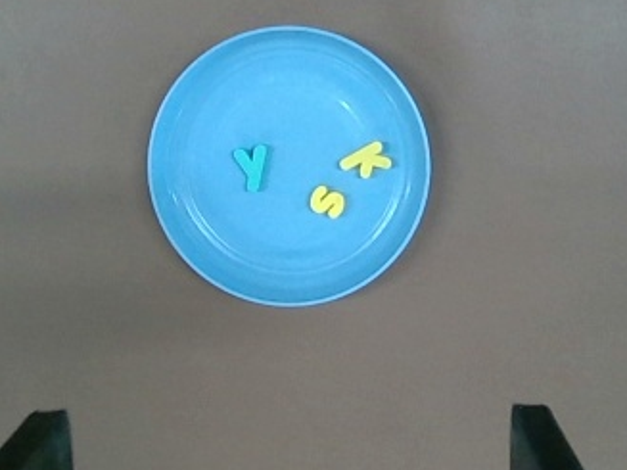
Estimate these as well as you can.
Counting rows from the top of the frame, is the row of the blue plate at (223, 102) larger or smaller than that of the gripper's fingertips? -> The row number is smaller for the blue plate at (223, 102).
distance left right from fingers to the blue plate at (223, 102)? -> 7.4 cm left to line up with the blue plate at (223, 102).
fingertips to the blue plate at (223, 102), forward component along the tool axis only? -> Something like 37.0 cm.
